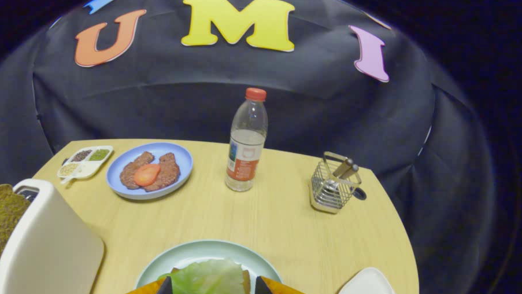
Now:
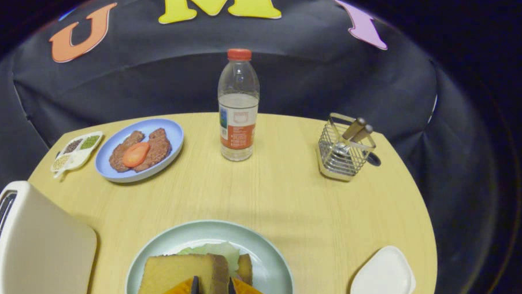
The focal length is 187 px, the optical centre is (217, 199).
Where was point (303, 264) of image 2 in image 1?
[293, 281]
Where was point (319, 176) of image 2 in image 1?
[310, 208]
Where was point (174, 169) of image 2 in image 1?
[182, 193]
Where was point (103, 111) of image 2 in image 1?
[113, 126]
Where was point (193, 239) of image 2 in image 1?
[198, 255]
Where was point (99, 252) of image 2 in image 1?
[105, 261]
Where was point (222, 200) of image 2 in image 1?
[225, 224]
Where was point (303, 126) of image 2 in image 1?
[299, 162]
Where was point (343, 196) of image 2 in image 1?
[330, 226]
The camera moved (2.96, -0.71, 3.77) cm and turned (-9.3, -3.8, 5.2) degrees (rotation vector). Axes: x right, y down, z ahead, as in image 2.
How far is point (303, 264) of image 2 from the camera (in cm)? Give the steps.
In image 1: (293, 281)
Lens distortion: too large to triangulate
Estimated depth ~ 22.3 cm
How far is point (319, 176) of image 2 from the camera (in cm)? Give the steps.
In image 1: (310, 208)
Lens distortion: too large to triangulate
Estimated depth ~ 31.5 cm
